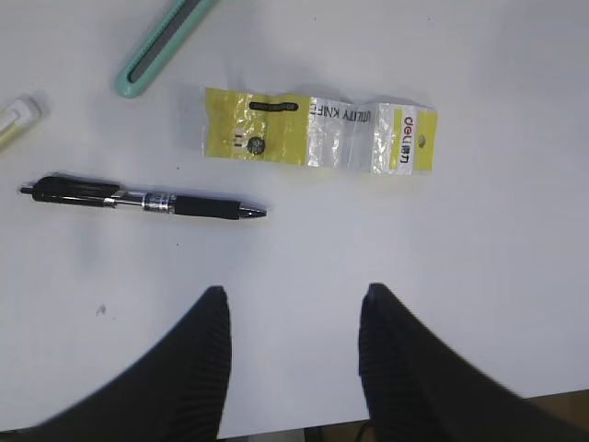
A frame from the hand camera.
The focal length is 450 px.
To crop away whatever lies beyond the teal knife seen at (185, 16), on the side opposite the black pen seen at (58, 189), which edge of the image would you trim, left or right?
right
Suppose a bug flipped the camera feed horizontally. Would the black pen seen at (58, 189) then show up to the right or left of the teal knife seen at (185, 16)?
right
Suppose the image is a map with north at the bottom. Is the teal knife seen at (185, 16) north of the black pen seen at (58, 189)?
no
